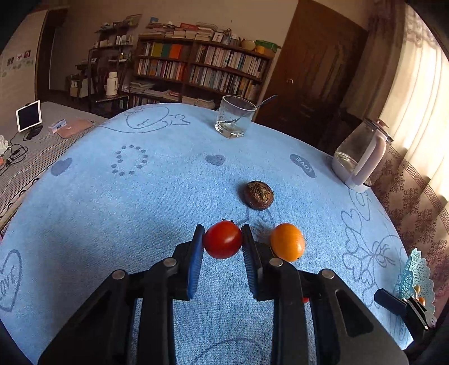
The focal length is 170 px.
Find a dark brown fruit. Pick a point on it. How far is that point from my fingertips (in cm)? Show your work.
Where the fingertips would meet: pixel (222, 230), depth ~ 13.1 cm
Dark brown fruit: pixel (258, 194), depth ~ 21.2 cm
Forward = object depth - fingertip depth = 21.2 - 13.1 = 8.1 cm
Right of the fingertips ~ 4.4 cm
Down from the fingertips ~ -2.3 cm
Straight-line distance = sqrt(forward**2 + right**2 + down**2) = sqrt(8.1**2 + 4.4**2 + (-2.3)**2) = 9.5 cm
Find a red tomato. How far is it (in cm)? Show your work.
Position in the image: (222, 241)
Edges: (207, 252), (239, 228)
Apparent size = sqrt((239 - 207)**2 + (252 - 228)**2) = 40 px
Real size ~ 2.6 cm
Depth = focal length * real size / apparent size = 170 * 2.6 / 40 = 11.1 cm
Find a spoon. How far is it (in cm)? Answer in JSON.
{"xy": [234, 121], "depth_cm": 33.3}
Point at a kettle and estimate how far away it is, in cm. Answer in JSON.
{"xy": [112, 80], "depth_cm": 117.8}
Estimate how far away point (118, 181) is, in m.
0.176
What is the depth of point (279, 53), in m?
1.350
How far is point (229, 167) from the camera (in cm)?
26.4
